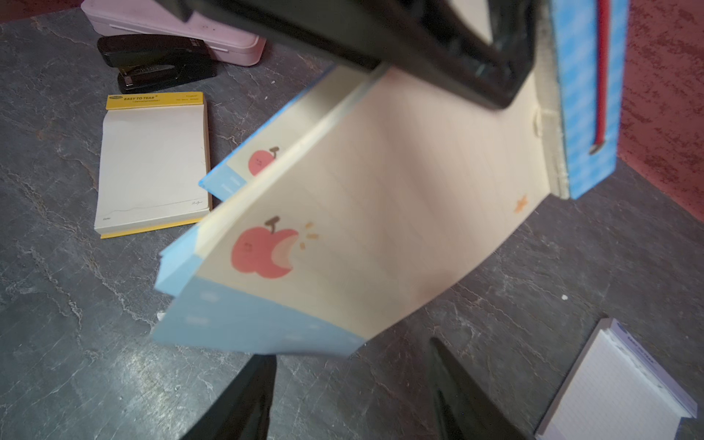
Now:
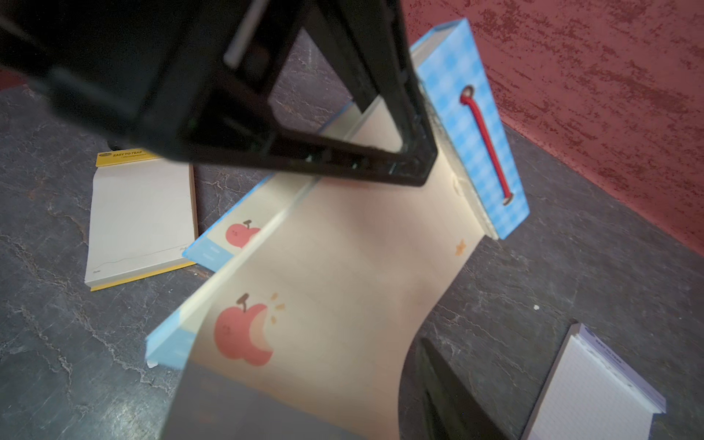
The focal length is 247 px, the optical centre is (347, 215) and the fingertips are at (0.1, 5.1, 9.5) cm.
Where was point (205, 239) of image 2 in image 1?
[224, 167]
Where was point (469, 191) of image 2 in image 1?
[553, 130]
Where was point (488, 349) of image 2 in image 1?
[510, 335]
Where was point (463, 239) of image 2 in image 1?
[526, 193]
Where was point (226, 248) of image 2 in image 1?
[247, 180]
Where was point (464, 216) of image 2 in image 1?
[533, 166]
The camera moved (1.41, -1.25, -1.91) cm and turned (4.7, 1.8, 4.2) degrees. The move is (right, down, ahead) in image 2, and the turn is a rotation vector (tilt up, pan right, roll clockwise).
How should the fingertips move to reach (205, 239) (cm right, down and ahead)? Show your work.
Match in image 1: (224, 167)
Lens distortion: small, but non-square pixels can throw off triangulation
Estimated depth ≈ 11.6 cm
Right of the camera = (x − centre x) × depth / focal length = (205 − 347) × 11.6 / 247 = -6.7 cm
Down from the camera = (y − centre y) × depth / focal length = (239 − 215) × 11.6 / 247 = 1.1 cm
Offset = (right, down, depth) − fingertips = (-6.7, 1.1, 11.6) − (0.1, 5.1, 9.5) = (-6.8, -4.0, 2.1) cm
Is that point where the fingertips would close? no
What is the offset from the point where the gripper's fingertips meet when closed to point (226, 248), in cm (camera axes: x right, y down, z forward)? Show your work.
Match in image 1: (247, 180)
Lens distortion: small, but non-square pixels can throw off triangulation
Estimated depth ≈ 11.7 cm
Right of the camera = (x − centre x) × depth / focal length = (226 − 347) × 11.7 / 247 = -5.7 cm
Down from the camera = (y − centre y) × depth / focal length = (248 − 215) × 11.7 / 247 = 1.6 cm
Offset = (right, down, depth) − fingertips = (-5.7, 1.6, 11.7) − (0.1, 5.1, 9.5) = (-5.8, -3.5, 2.2) cm
Is that point where the fingertips would close? no
